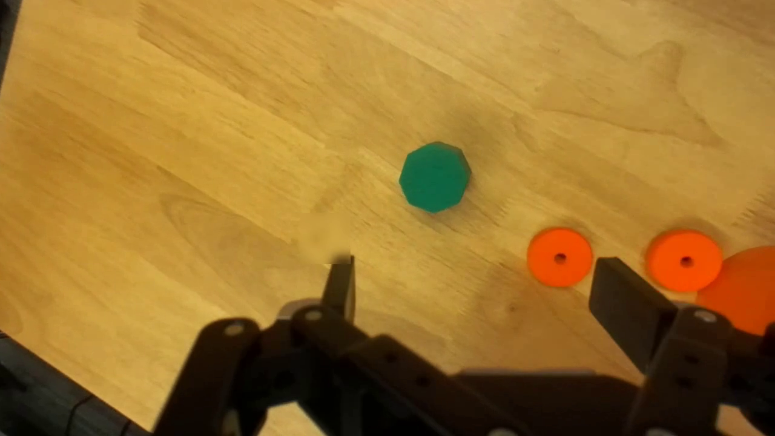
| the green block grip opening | 0.036 m. |
